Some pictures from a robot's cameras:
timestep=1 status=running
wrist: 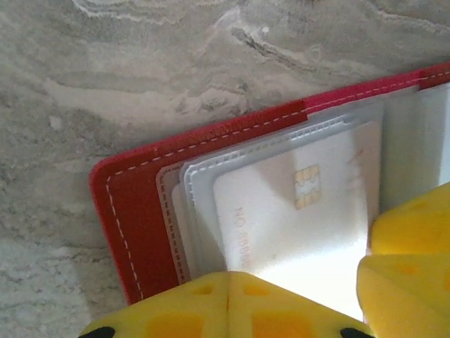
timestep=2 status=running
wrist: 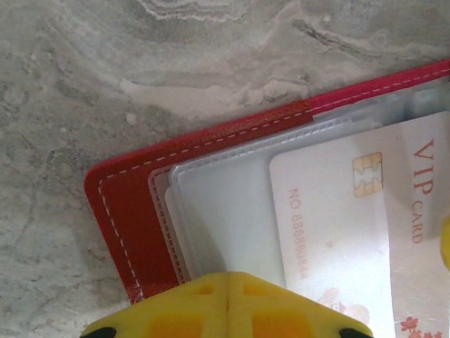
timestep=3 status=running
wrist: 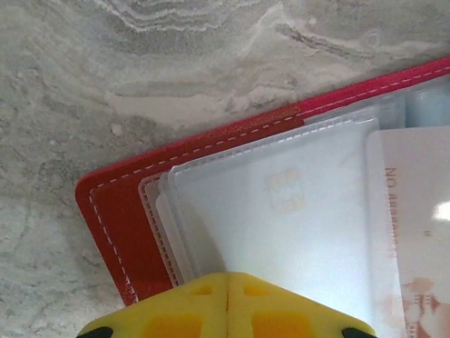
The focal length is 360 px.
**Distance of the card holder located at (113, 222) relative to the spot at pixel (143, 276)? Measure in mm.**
17

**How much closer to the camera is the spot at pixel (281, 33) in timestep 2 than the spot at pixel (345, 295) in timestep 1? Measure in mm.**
35

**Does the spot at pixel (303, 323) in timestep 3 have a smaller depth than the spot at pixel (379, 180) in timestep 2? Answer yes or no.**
yes

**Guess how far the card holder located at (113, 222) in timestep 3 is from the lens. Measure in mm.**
87

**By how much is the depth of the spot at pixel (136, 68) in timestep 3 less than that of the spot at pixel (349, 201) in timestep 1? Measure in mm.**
27

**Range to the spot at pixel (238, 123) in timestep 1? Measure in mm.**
88

